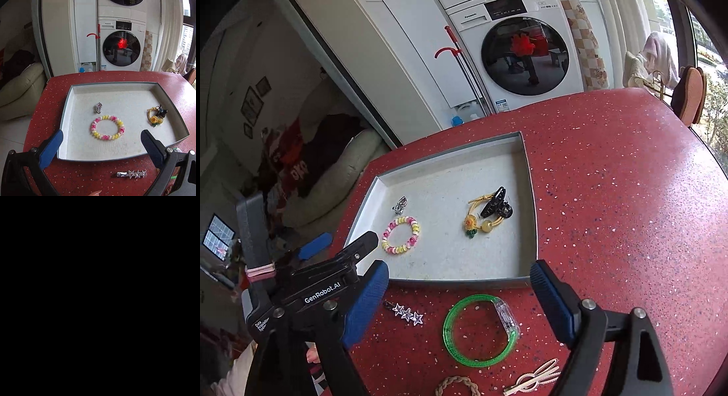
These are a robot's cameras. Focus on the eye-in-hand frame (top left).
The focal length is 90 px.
What's the distance from my viewpoint to the washing machine at column 121, row 45?
Looks like 98.2 centimeters.

Any idea how far the shallow grey tray at column 66, row 105 is from the star hair clip at column 132, row 174?
It's about 20.7 centimeters.

I want the one farther from the camera, the small silver charm at column 98, row 107 or the star hair clip at column 132, row 174.
Farther: the small silver charm

What's the depth to the shallow grey tray at column 66, row 105?
Estimated at 21.7 centimeters.

distance camera the red-handled mop at column 98, row 45
82.8 centimeters or so.

How much is the distance from the small silver charm at column 98, row 107 to the red-handled mop at column 98, row 45?
Looks like 81.2 centimeters.

